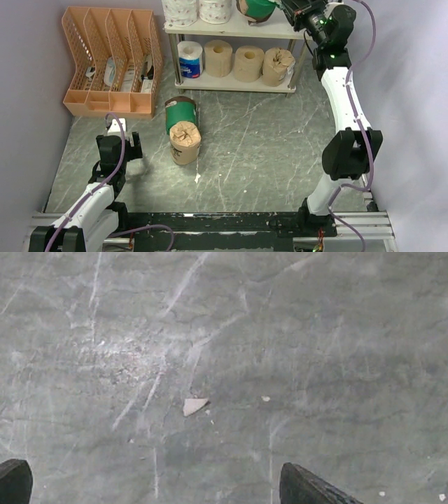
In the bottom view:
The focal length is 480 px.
Question: the small paper scrap seen at (197, 406) less than 3 cm from the end effector fingertips
Answer yes or no.
Answer: no

